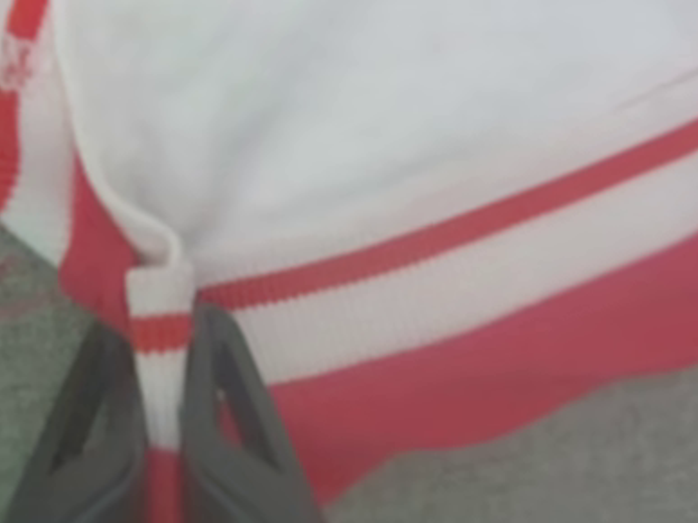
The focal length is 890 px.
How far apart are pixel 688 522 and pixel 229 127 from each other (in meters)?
0.088

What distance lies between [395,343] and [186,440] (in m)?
0.035

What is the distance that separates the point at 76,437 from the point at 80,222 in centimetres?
2.6

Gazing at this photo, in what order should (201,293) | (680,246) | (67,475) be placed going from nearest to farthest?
(67,475) < (201,293) < (680,246)

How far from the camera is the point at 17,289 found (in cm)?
9.6

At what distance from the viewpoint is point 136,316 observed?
9.4 cm

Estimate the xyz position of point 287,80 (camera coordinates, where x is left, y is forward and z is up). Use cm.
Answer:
(0.7, 10.2, 2.1)

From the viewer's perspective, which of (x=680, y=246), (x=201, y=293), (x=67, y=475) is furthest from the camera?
(x=680, y=246)

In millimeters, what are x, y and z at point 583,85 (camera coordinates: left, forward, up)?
(-28, 114, 22)

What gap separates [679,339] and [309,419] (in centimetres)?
5.3

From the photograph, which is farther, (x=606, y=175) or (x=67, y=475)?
(x=606, y=175)

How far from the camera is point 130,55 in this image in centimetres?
9.6

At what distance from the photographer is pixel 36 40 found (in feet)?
0.306

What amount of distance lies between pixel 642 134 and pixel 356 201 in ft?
0.123

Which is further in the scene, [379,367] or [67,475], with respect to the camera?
[379,367]

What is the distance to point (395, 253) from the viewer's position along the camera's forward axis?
110 mm

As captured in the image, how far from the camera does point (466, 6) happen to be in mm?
109

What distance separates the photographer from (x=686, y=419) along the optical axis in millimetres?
130

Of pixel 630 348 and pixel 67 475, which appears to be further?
pixel 630 348

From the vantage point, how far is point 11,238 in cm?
9.5

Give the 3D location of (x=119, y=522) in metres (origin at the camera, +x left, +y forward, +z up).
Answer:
(0.020, 0.074, -0.022)

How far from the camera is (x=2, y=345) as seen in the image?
96mm
